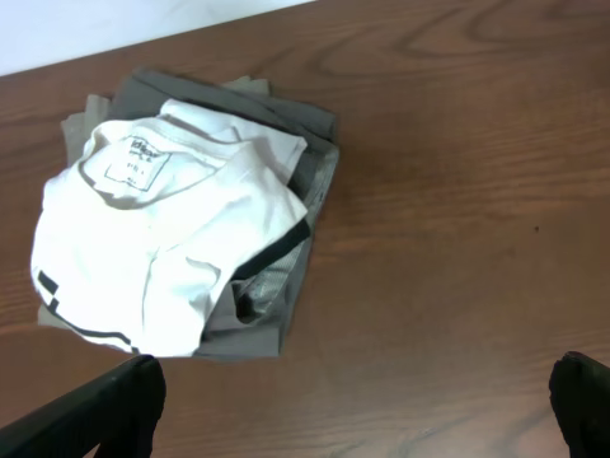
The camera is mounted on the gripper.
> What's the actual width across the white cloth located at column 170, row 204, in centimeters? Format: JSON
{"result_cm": 22.7}
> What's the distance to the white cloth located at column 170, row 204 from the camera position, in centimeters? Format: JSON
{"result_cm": 32.2}
